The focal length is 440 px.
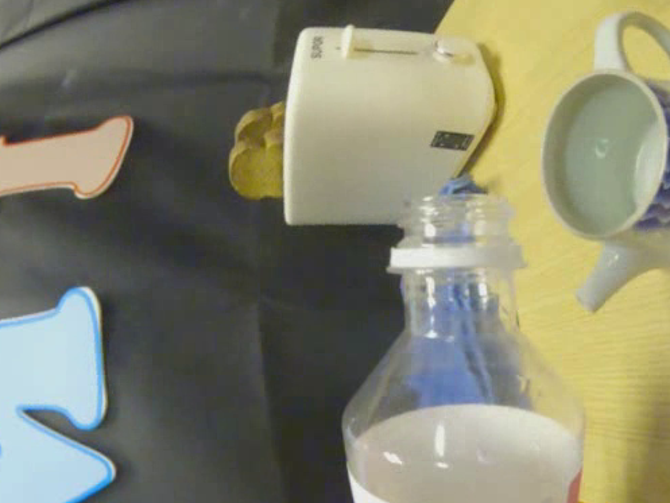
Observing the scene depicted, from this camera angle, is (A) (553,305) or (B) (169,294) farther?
(B) (169,294)

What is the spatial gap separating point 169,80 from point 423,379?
595 mm

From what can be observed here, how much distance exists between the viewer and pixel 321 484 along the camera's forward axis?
38.4 centimetres

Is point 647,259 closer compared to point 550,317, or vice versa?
point 647,259

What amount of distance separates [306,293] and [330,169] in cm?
16.0

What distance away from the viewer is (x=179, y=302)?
0.433 metres

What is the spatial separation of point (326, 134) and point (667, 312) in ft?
0.878

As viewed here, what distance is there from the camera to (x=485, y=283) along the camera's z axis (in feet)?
0.306

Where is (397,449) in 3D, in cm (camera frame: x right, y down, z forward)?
(1.2, 4.8, 8.3)

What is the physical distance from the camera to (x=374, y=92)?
0.305 metres

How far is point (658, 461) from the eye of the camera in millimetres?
146

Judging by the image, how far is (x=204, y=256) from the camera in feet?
1.465

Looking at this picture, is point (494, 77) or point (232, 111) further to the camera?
point (232, 111)

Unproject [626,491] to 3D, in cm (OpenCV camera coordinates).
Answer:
(15.7, 15.0, 16.2)

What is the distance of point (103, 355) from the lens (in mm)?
407

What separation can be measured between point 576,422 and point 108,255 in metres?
0.475

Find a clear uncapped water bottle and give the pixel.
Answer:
(460, 471)

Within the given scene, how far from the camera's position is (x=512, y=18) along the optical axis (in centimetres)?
32.7
